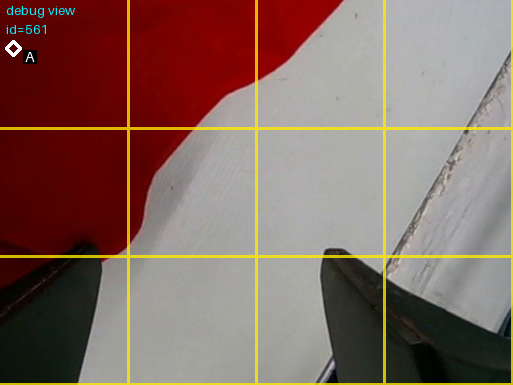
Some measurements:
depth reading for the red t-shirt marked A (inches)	4
